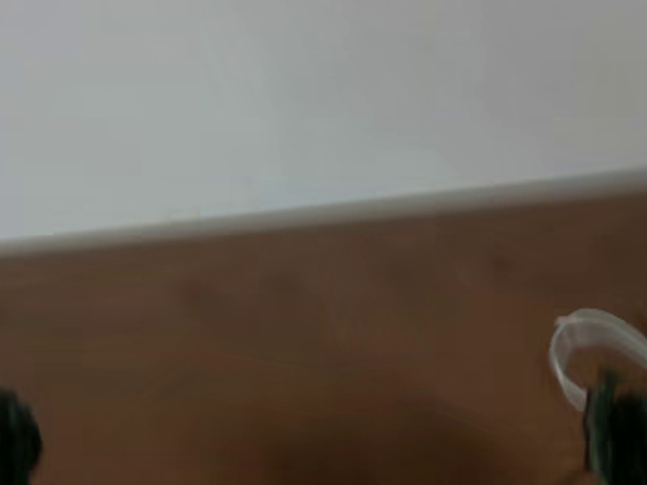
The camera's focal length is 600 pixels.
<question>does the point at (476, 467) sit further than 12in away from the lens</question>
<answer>yep</answer>
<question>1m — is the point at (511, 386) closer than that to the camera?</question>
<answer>yep</answer>
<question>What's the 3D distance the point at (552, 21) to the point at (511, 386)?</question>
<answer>321mm</answer>
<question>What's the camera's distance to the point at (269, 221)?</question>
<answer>639mm</answer>
